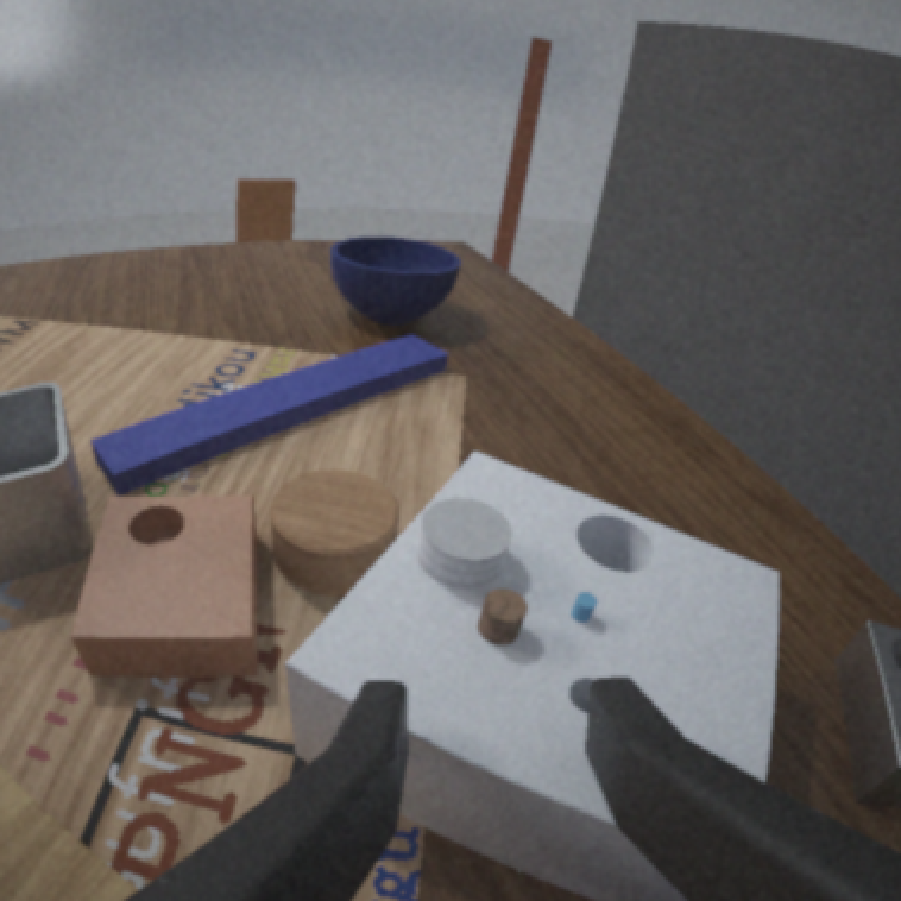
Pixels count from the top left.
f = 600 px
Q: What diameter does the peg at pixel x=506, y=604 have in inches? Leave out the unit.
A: 0.4
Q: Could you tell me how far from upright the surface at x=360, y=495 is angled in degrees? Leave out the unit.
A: 90
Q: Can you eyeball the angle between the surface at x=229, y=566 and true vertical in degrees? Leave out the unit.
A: 90
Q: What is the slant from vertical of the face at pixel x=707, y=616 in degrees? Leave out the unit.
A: 90
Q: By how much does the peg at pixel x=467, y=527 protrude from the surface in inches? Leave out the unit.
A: 0.5
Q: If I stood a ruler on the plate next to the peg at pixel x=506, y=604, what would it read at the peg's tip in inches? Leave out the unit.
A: 0.4
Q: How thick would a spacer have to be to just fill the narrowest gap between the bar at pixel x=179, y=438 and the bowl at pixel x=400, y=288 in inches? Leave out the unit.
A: 0.9
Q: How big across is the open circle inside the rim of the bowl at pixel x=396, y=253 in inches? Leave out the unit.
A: 3.3
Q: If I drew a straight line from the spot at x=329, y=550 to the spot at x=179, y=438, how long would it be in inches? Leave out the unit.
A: 4.2
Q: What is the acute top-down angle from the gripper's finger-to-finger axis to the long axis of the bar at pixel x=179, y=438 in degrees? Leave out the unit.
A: 48
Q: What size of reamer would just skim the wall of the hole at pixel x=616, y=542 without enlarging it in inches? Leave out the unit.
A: 1.0
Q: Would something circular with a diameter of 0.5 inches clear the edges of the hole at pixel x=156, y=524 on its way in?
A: yep
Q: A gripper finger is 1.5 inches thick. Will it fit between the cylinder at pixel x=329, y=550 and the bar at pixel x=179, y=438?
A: yep
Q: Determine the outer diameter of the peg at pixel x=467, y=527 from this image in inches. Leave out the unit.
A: 1.0
